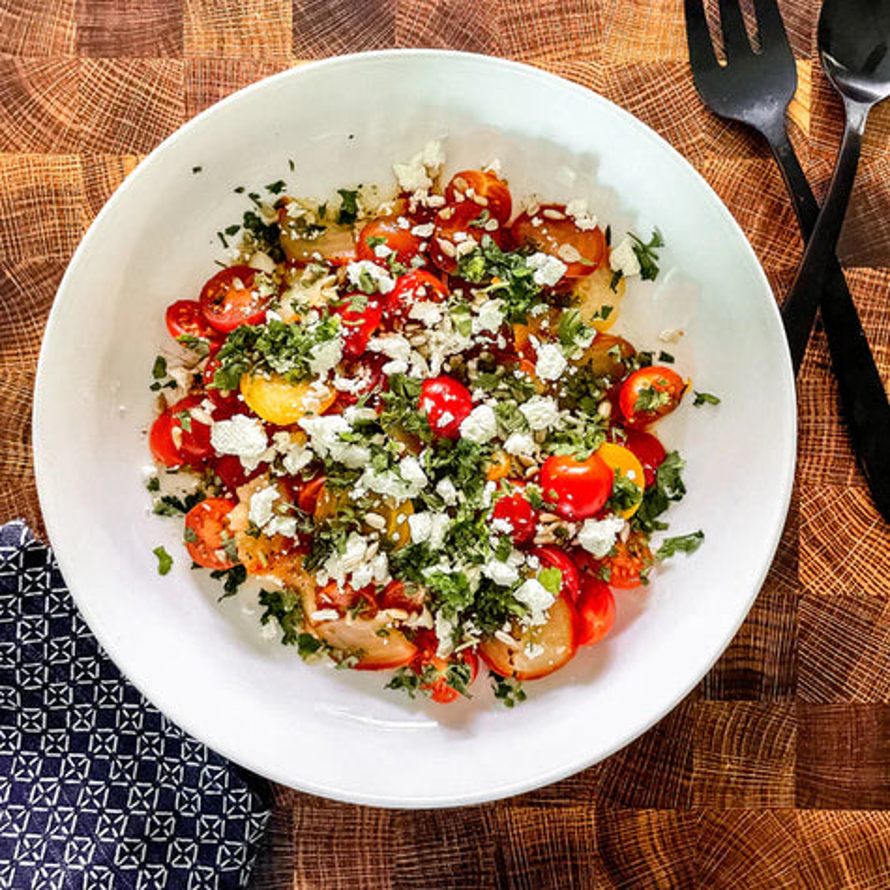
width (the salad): 7.0 inches
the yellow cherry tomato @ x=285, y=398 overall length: 1.2 inches
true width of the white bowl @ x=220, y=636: 10.2 inches
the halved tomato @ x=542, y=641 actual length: 1.3 inches
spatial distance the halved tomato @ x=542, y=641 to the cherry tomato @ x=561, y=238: 5.3 inches
